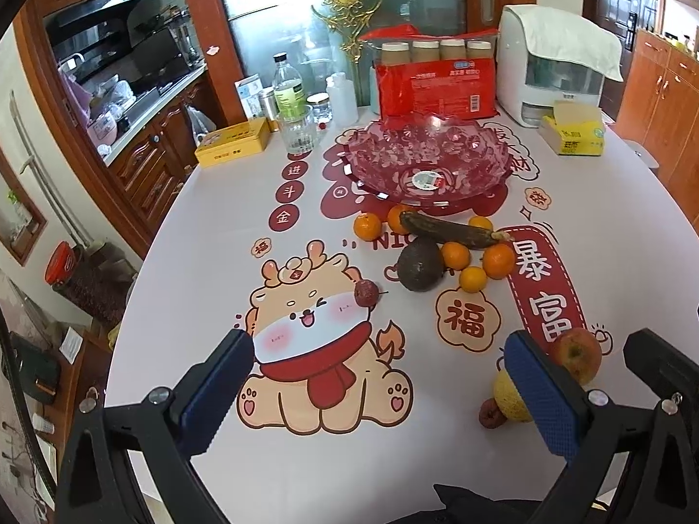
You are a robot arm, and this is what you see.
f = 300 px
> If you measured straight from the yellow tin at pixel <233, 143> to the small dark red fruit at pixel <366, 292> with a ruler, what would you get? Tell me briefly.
About 50.5 centimetres apart.
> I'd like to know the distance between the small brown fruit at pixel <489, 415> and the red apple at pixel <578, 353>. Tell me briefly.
Around 11.2 centimetres.
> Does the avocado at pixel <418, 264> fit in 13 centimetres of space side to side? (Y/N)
Y.
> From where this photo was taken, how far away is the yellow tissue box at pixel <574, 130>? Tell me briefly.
Approximately 50.0 centimetres.
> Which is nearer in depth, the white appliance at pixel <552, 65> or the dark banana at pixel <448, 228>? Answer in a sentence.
The dark banana is closer to the camera.
